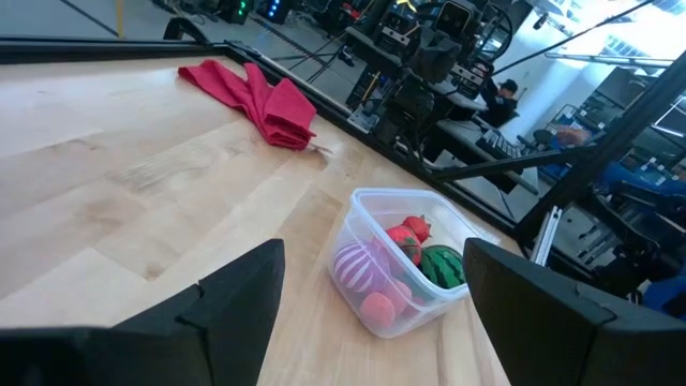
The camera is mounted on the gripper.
Prompt: Need the left-right offset of the tupperware at (398, 263) wrt the fingertips. Measure in inches.
Response: Approximately 1 inch to the right.

Prompt: What is the projected distance from the fingertips to the tupperware at (398, 263) along the approach direction, in inches?
Response: About 5 inches.

